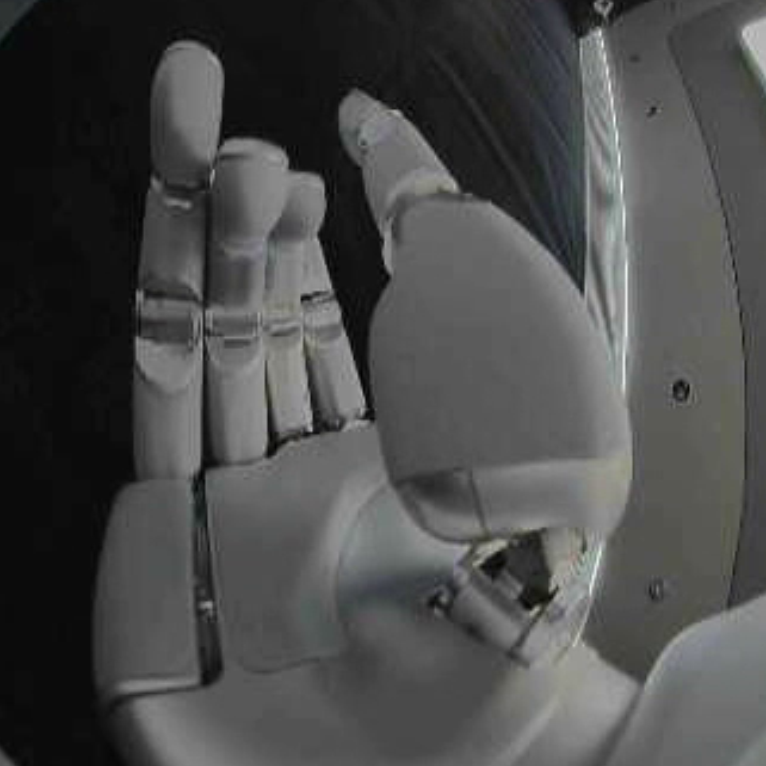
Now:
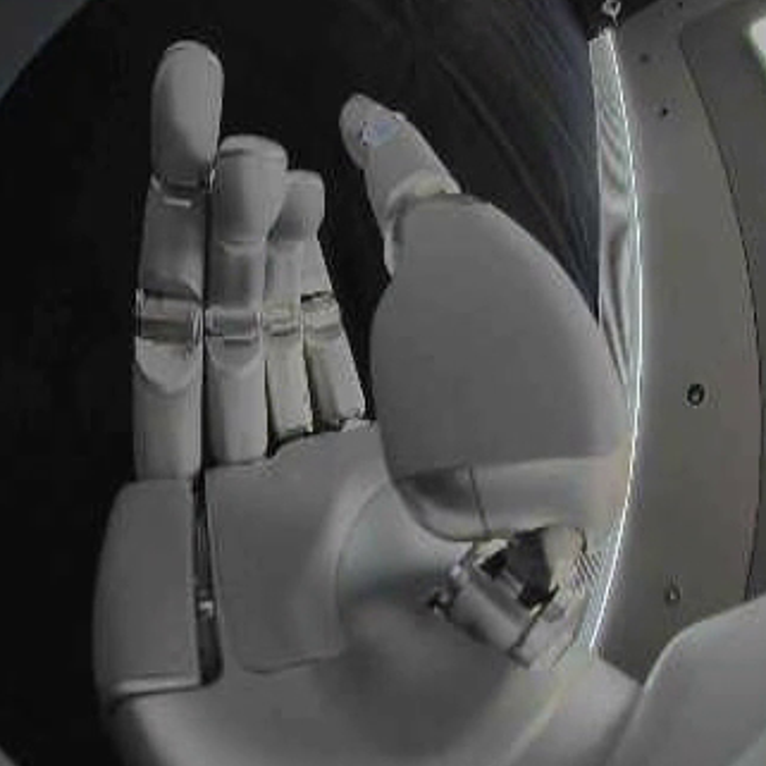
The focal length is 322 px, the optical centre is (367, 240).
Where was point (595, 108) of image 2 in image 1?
[584, 105]
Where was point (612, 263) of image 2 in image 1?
[597, 257]
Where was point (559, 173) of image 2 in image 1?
[546, 167]
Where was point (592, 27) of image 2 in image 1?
[583, 25]
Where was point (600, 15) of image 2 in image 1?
[591, 13]
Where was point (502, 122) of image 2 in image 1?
[489, 115]
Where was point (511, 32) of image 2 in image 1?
[501, 25]
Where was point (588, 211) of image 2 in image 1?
[574, 204]
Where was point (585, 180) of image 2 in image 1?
[573, 174]
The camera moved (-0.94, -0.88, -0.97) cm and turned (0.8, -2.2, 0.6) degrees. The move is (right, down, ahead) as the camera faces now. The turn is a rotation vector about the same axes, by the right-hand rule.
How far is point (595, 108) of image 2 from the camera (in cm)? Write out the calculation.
Same point in image 1: (584, 105)
Lens distortion: too large to triangulate
Depth ≈ 164.6 cm
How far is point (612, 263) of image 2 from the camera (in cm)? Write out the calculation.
Same point in image 1: (597, 257)
Lens distortion: too large to triangulate
Depth ≈ 118.0 cm
